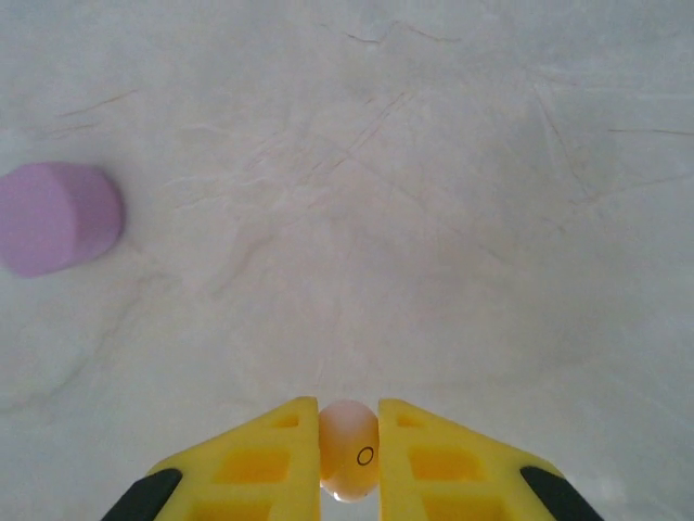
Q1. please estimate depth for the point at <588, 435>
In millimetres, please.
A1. Around 120 mm.

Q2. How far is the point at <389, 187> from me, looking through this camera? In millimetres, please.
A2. 128 mm, roughly.

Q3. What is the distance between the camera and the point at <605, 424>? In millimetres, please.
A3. The point at <605, 424> sits about 117 mm away.

